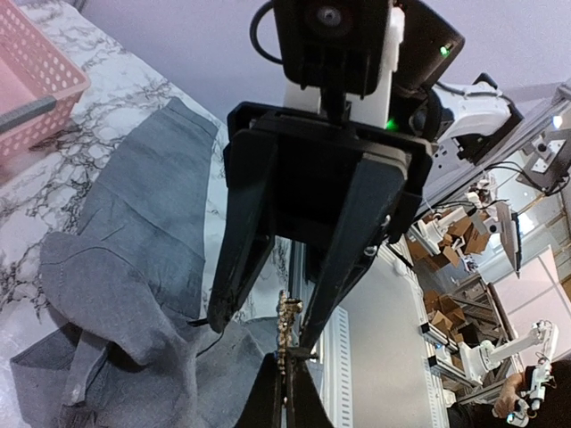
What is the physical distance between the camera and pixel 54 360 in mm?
178

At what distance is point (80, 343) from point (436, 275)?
15.196 feet

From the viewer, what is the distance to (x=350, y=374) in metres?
0.455

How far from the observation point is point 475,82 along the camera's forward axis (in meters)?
0.335

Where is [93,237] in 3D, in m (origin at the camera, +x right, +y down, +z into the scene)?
(-0.198, 0.030, 0.275)

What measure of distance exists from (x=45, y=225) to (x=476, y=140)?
22.21 inches

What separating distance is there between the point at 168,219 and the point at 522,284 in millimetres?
3928

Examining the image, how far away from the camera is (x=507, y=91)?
1.831ft

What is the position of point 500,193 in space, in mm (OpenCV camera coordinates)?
(3066, -228, 3527)

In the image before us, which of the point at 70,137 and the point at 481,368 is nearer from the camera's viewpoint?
the point at 70,137

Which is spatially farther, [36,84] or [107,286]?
[36,84]

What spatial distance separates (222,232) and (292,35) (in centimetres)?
36.7

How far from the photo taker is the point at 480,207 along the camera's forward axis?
0.766 m

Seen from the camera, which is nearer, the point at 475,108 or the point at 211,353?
the point at 211,353

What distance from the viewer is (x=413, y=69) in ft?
0.522

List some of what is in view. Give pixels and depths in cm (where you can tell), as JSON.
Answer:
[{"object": "garment", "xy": [135, 268]}, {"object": "small gold brooch", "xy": [287, 325], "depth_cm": 9.0}]

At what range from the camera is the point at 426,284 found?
136.87 inches

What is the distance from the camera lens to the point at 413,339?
2.315 feet
